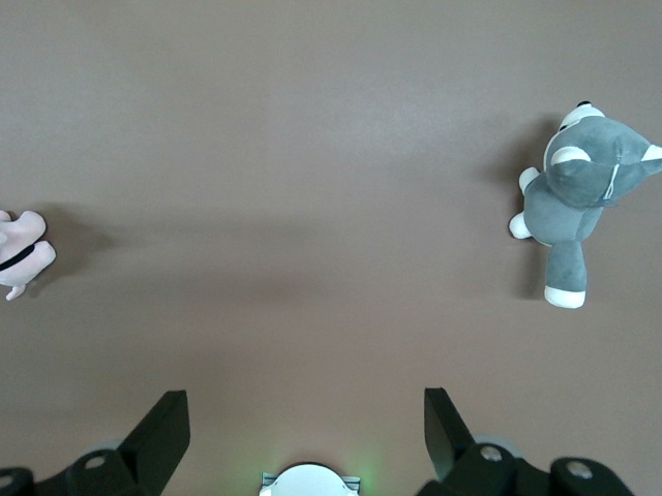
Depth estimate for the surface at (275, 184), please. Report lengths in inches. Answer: 24.7 inches
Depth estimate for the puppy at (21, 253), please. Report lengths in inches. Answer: 23.5 inches
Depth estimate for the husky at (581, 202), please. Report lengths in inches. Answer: 20.3 inches
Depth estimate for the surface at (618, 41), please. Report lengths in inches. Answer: 22.9 inches
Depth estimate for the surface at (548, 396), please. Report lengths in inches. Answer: 27.6 inches
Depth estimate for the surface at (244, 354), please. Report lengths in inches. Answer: 27.0 inches
